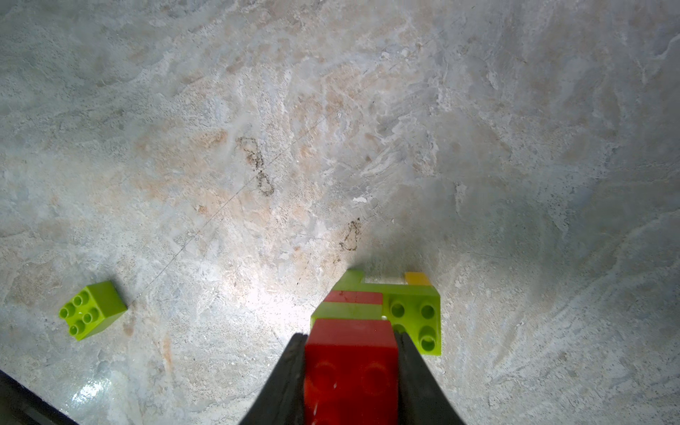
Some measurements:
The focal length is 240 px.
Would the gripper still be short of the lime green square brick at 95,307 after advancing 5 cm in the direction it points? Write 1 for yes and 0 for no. 1
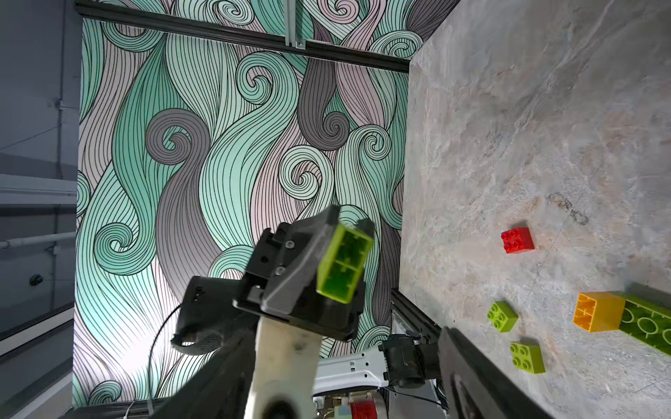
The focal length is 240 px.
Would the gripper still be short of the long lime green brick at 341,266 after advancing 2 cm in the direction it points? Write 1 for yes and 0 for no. 1
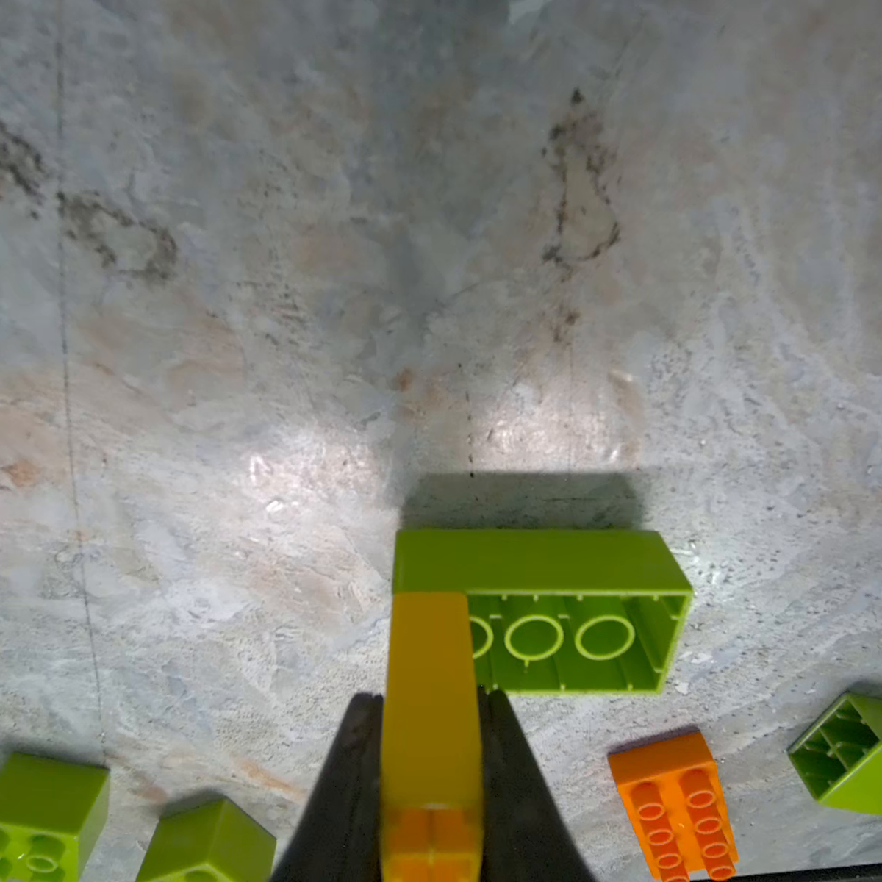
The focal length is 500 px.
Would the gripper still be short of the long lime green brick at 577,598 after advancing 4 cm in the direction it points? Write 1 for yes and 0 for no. 0
